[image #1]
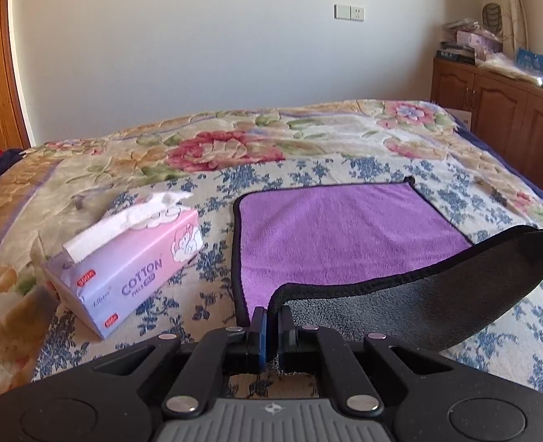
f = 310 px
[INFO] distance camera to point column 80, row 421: 44 mm
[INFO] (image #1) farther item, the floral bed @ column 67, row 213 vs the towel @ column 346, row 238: the floral bed
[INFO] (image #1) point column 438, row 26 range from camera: 1397 mm
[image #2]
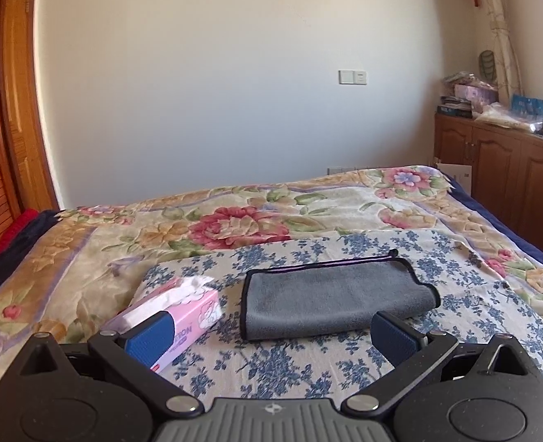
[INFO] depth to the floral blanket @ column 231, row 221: 843 mm
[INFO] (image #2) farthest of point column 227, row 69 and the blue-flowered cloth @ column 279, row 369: point column 227, row 69
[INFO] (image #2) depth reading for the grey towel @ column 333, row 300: 450 mm
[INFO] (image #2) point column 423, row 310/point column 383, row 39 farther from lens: point column 383, row 39
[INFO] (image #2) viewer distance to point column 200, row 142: 1684 mm
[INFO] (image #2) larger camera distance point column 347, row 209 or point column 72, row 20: point column 72, row 20
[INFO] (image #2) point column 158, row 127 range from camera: 1614 mm
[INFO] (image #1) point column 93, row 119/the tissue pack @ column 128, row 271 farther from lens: point column 93, row 119
